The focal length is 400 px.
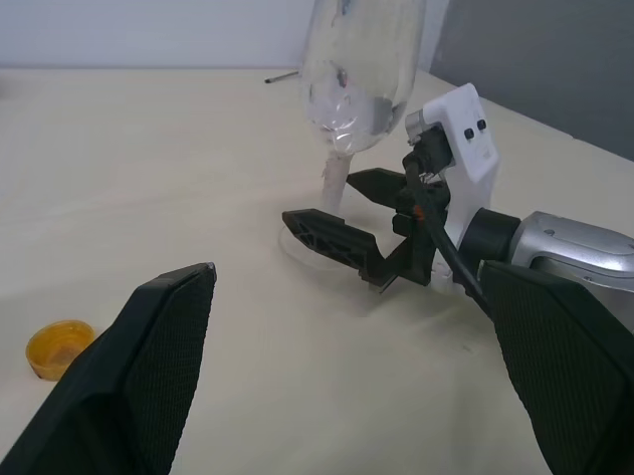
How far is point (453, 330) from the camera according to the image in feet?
0.889

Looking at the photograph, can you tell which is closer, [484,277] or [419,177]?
[484,277]

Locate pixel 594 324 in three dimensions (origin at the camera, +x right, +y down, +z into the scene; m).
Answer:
(0.047, 0.015, 0.067)

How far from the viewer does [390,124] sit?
9.28 inches

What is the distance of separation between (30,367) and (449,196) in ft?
0.816

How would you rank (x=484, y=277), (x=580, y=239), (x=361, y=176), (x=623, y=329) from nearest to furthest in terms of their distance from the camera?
(x=623, y=329), (x=484, y=277), (x=580, y=239), (x=361, y=176)

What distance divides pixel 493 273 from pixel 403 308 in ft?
0.613

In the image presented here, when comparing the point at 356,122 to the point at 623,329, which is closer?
the point at 623,329

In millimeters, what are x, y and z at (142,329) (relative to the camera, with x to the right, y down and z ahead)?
(-29, 15, 65)

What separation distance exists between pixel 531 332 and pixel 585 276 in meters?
0.158

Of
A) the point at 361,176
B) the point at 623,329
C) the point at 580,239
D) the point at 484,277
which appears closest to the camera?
the point at 623,329

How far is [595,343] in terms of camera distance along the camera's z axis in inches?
2.49

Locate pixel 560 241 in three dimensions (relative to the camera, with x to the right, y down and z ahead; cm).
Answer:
(13.3, 0.2, 21.4)

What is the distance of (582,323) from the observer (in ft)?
0.220

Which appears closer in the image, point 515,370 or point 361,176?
point 515,370

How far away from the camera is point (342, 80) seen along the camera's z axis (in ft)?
0.748

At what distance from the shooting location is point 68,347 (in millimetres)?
215

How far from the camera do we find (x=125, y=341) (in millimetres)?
63

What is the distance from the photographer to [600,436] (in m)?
0.061

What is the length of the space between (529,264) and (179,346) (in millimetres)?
203

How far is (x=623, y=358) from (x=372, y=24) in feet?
0.663

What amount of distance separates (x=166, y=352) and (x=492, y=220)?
21.4 centimetres

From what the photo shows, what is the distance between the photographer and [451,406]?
0.740ft
